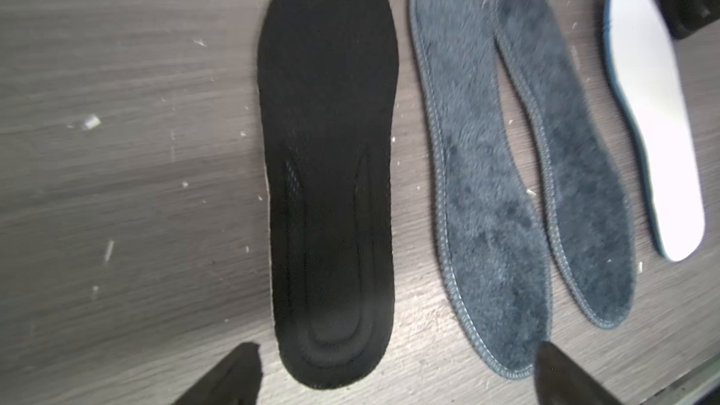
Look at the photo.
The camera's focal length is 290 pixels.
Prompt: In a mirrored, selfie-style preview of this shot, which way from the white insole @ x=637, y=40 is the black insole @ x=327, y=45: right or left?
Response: right

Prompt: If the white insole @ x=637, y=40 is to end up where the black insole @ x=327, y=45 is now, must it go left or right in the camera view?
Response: left

